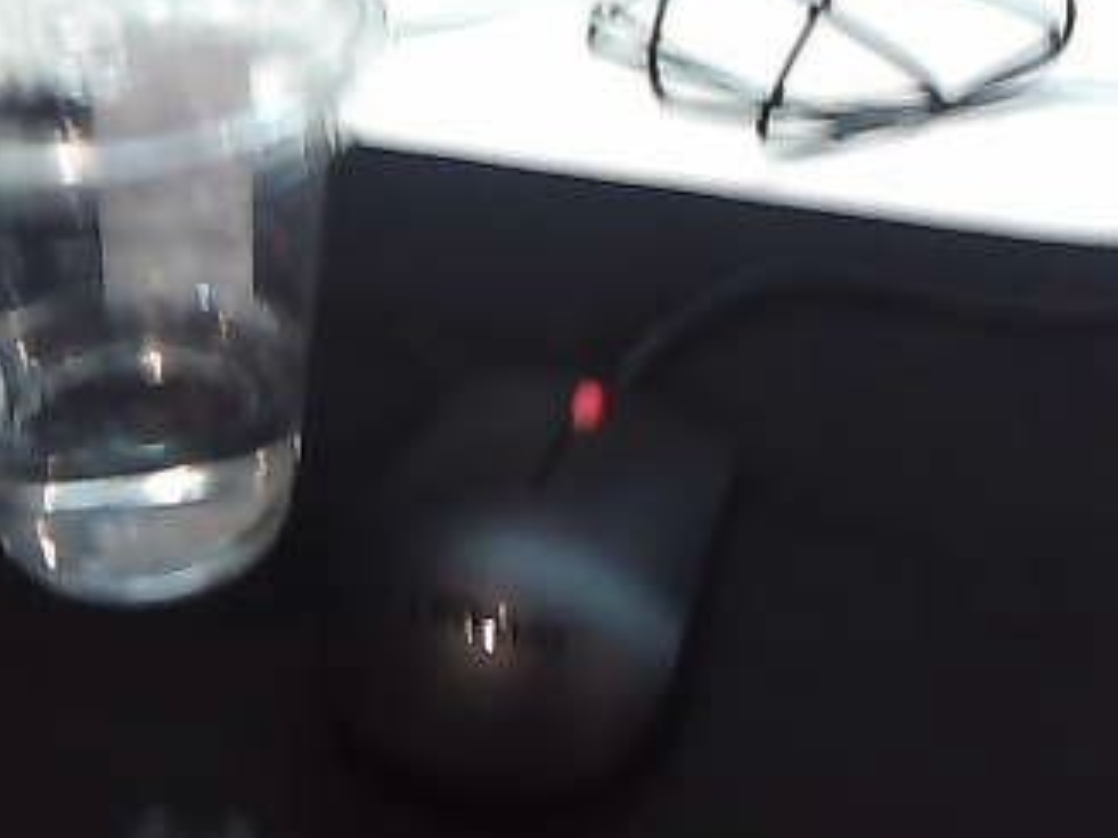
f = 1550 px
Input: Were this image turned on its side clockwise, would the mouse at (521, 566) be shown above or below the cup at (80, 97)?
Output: below
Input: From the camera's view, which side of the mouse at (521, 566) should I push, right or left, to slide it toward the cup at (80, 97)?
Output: right
